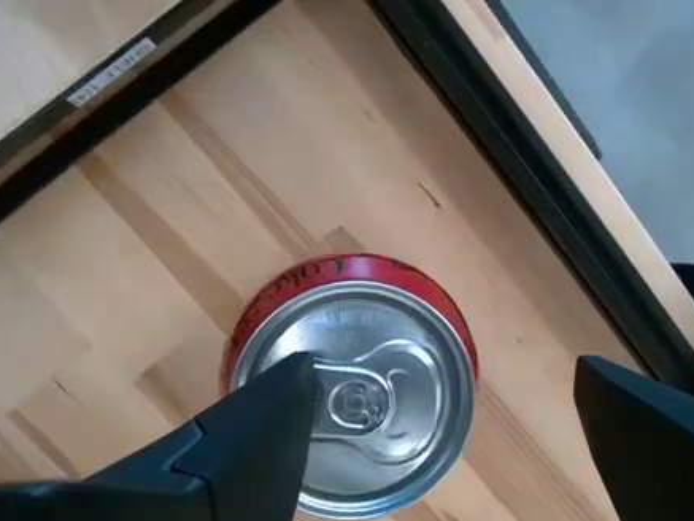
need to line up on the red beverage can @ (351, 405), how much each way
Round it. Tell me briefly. Move 2 cm left and 1 cm down to align with the red beverage can @ (351, 405).
